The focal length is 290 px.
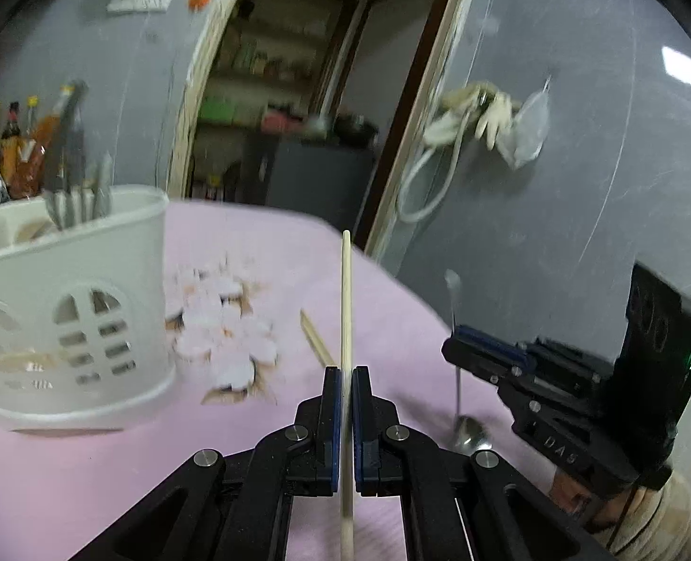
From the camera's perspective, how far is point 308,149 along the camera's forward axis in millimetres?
1125

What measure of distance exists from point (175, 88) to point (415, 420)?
2.690 feet

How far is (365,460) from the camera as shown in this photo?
0.07 metres

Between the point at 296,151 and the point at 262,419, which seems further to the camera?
the point at 296,151

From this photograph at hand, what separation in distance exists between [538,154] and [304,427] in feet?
2.94

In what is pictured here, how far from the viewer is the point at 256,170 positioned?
1239 millimetres

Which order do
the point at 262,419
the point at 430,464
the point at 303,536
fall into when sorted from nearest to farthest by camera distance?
1. the point at 430,464
2. the point at 303,536
3. the point at 262,419

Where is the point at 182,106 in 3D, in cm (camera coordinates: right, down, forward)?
(-40.4, -44.9, 55.5)

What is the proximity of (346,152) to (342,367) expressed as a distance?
126.4 centimetres

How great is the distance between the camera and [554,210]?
2.040ft

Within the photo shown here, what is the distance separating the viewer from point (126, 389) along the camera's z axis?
12.2cm

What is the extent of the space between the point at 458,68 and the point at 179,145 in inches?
37.33

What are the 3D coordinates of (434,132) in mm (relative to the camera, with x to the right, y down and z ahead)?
(276, -464, 795)

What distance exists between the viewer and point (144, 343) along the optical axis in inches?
4.93

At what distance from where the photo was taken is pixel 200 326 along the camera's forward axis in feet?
0.74

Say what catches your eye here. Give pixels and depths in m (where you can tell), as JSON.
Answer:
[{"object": "spoon", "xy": [471, 435], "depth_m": 0.178}, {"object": "white slotted utensil holder", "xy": [70, 313]}, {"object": "pink cloth", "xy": [388, 285], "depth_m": 0.400}, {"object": "pale wooden chopstick", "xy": [347, 294], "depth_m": 0.154}]

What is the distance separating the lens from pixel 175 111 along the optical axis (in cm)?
55.0

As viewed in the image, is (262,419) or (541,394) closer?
(541,394)
